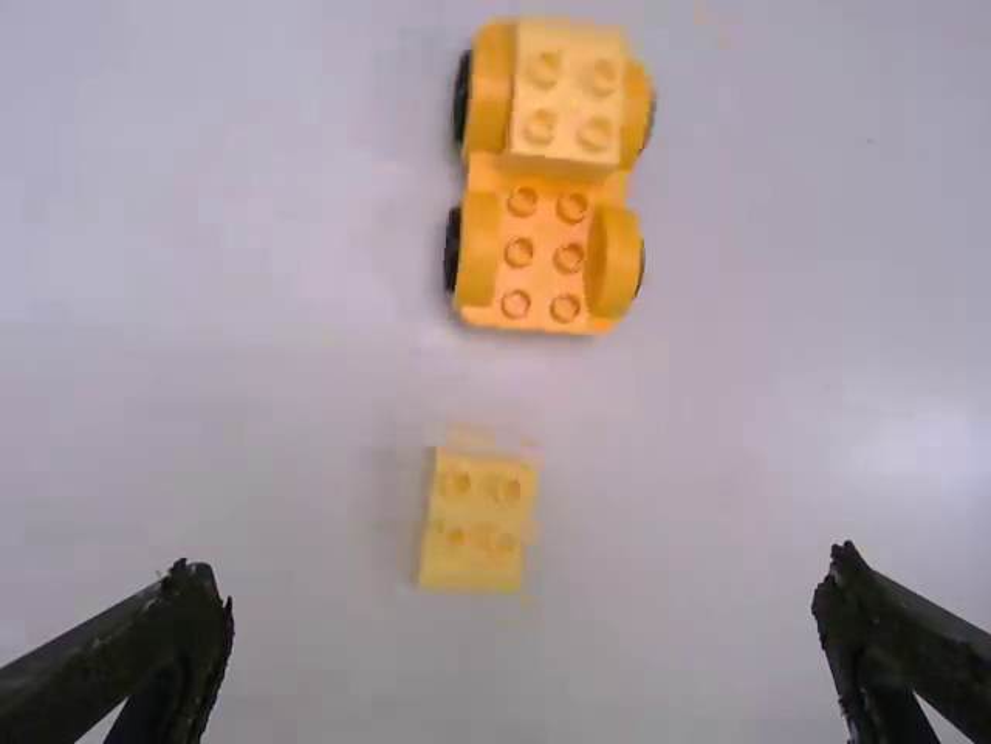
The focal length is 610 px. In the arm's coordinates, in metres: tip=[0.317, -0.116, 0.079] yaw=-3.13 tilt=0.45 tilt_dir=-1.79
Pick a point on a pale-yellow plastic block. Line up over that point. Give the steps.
Pale-yellow plastic block: pixel (480, 512)
Going straight down, the gripper lands at: (479, 484)
Error right in the image ≈ 0.001 m
Error up in the image ≈ -0.009 m
Image right, in the arm's axes = (cos(yaw), sin(yaw)) = (cos(-3.13), sin(-3.13)) = (-1.000, -0.012)
Image up, in the arm's axes = (-sin(yaw), cos(yaw)) = (0.012, -1.000)
Move = error right × image right + error up × image up = 0.001 × (-1.000, -0.012) + (-0.009) × (0.012, -1.000) = (-0.001, 0.009) m
Goal = tip + move = (0.317, -0.116) + (-0.001, 0.009) = (0.316, -0.107) m
Length of the move = √((-0.001)² + 0.009²) = 0.009 m
Lined up already (within 0.02 m)? 0.009 < 0.02, so yes
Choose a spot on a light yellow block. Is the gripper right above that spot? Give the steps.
Light yellow block: pixel (569, 76)
Going straight down, the gripper lands at: (479, 484)
Error right in the image ≈ 0.024 m
Error up in the image ≈ 0.116 m
Image right, in the arm's axes = (cos(yaw), sin(yaw)) = (cos(-3.13), sin(-3.13)) = (-1.000, -0.012)
Image up, in the arm's axes = (-sin(yaw), cos(yaw)) = (0.012, -1.000)
Move = error right × image right + error up × image up = 0.024 × (-1.000, -0.012) + 0.116 × (0.012, -1.000) = (-0.023, -0.116) m
Goal = tip + move = (0.317, -0.116) + (-0.023, -0.116) = (0.294, -0.232) m
Length of the move = √((-0.023)² + (-0.116)²) = 0.118 m
Lined up (within 0.02 m)? 0.118 ≥ 0.02, so no
